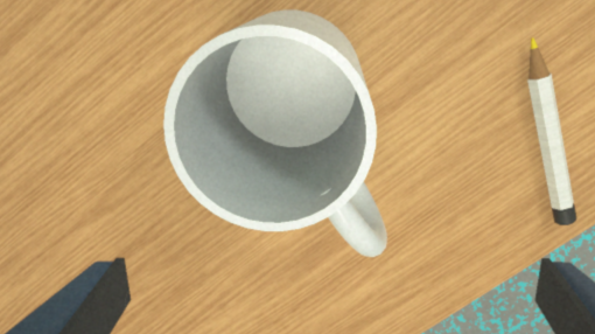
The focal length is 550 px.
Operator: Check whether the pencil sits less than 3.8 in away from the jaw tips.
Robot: No.
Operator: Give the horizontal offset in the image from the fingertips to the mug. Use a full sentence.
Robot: The side-to-side move that centers the gripper on the mug is 1.0 in left.
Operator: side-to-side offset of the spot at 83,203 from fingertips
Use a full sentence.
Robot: The horizontal offset in the image from the tool tip to the spot at 83,203 is 4.9 in left.
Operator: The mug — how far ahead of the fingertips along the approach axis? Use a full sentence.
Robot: The approach depth from the fingertips to the mug is about 6.3 in.
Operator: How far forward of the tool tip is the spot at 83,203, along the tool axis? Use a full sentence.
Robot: Along the gripper's pointing direction, the spot at 83,203 lies ahead of the fingertips by 6.4 in.
